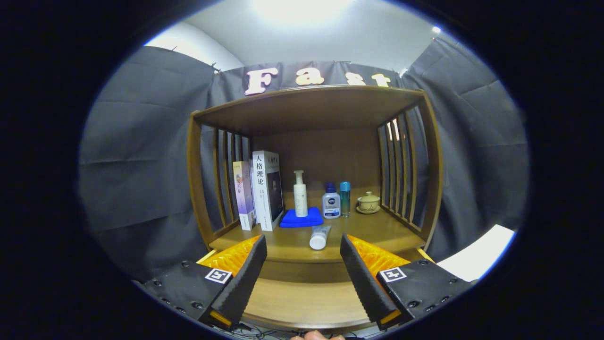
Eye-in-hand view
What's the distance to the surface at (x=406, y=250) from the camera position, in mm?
Close to 247 mm.
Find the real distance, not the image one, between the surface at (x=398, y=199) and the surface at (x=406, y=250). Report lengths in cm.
Roughly 21.4 cm.
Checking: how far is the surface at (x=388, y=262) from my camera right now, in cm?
Roughly 8.2 cm.
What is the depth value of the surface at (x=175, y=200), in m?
0.614 m, roughly.
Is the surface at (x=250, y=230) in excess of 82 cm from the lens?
nope
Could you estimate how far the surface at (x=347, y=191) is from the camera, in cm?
49.3 cm, roughly.
